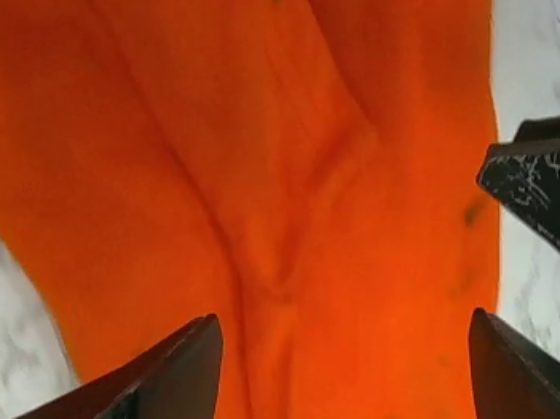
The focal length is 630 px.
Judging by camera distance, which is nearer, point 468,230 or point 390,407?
point 468,230

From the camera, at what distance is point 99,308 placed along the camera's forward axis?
0.21 m

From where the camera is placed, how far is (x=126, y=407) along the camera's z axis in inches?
3.64

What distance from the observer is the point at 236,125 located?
0.664ft

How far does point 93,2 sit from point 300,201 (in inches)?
3.49

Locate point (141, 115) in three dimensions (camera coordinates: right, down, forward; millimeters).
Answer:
(-42, -29, 201)

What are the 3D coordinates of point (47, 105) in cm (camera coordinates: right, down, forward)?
(-6.6, -2.9, 18.7)

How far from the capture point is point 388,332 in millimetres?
253

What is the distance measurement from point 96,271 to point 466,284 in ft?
0.48

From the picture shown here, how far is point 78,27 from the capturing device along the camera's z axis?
18.6cm

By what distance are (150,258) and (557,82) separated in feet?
0.60

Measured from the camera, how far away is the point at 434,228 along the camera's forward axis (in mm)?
241

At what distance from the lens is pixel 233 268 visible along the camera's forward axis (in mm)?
228

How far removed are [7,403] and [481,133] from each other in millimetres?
196

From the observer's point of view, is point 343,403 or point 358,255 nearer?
point 358,255

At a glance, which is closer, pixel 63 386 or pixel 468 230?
pixel 63 386

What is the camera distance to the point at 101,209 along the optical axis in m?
0.20

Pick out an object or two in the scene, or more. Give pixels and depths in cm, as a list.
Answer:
- cloth (310, 107): 21.1 cm
